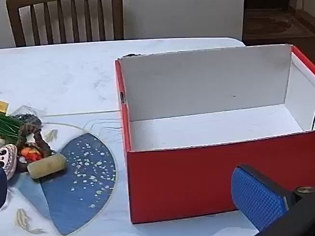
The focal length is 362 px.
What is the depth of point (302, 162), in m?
0.35
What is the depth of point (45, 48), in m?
0.83
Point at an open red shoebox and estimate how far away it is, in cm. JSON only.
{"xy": [234, 127], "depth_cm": 52.1}
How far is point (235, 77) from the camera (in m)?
0.53
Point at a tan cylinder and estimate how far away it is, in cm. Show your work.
Position in the image: (48, 166)
Edge pixels: (28, 173), (65, 159)
Apparent span = sqrt((65 - 28)^2 + (173 - 159)^2) = 40 px
True span: about 5.2 cm
Distance from the camera = focal length * true span / apparent span = 362 * 5.2 / 40 = 47.1 cm
